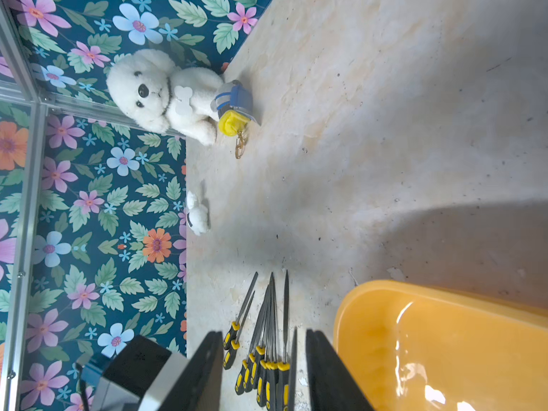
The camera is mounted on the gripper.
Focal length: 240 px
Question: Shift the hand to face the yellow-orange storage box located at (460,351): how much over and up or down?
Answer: Correction is 14.4 cm to the right and 7.5 cm down.

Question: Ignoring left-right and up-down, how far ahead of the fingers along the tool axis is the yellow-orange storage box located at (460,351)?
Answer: Something like 4.9 cm.

